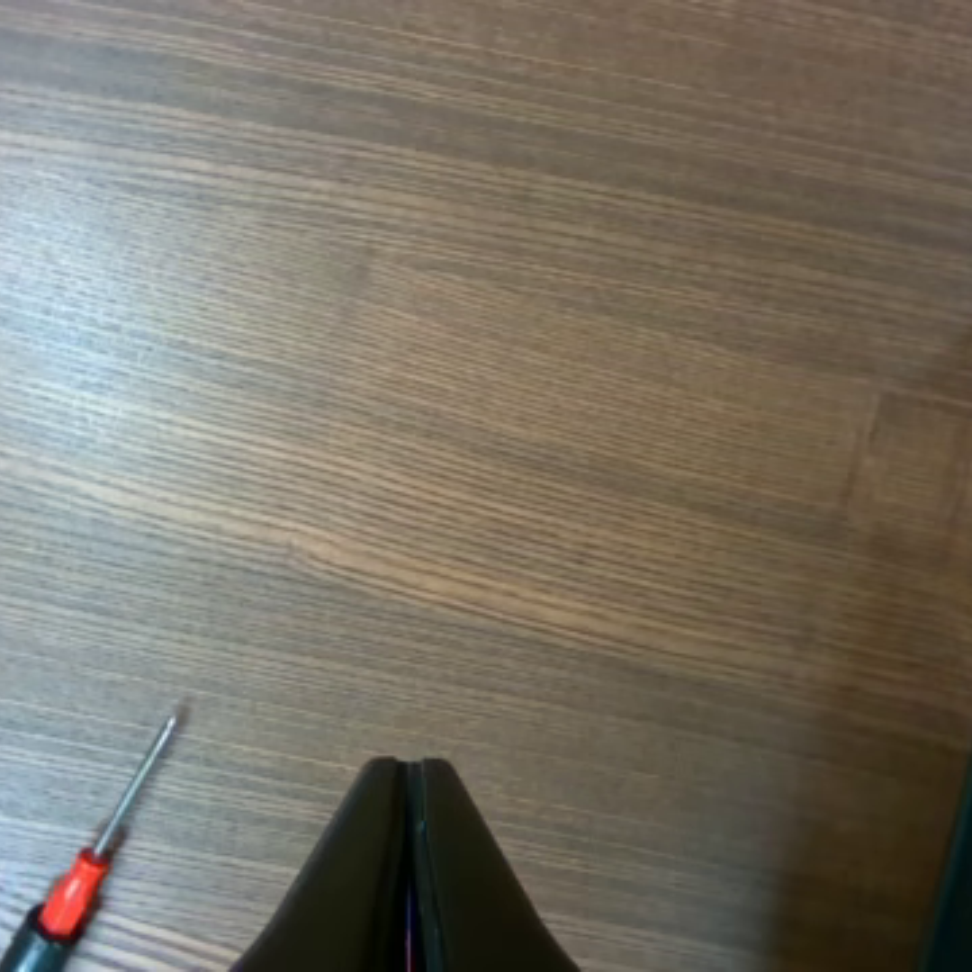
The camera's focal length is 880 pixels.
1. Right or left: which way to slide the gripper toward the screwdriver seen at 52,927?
Left.
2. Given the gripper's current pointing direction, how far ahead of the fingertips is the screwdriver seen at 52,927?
0.105 metres.
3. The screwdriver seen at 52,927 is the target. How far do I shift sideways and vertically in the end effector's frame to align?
Left by 0.109 metres, down by 0.161 metres.
